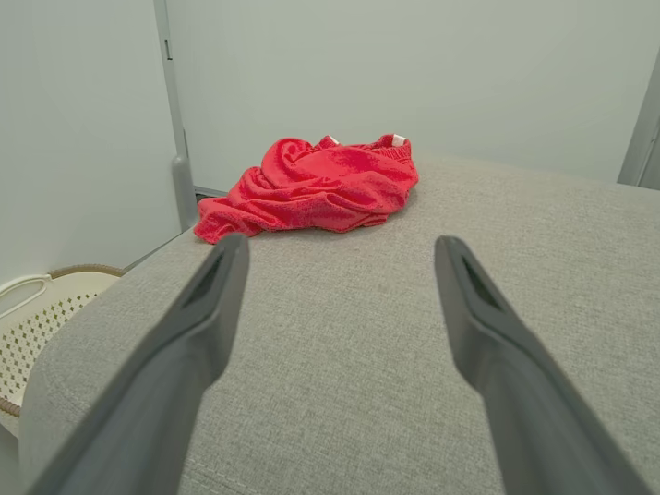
the surface at <577, 286> depth: 13.2 inches.
farther one between the surface at <347, 33> and the surface at <197, 165>: The surface at <197, 165>.
far object the surface at <233, 102> vs the surface at <324, 59>: The surface at <233, 102>.
estimated depth of the surface at <258, 155>: 43.6 inches.
range to the surface at <218, 107>: 42.9 inches.
estimated 3D distance, the surface at <218, 107> to the surface at <258, 155>: 6.1 inches.
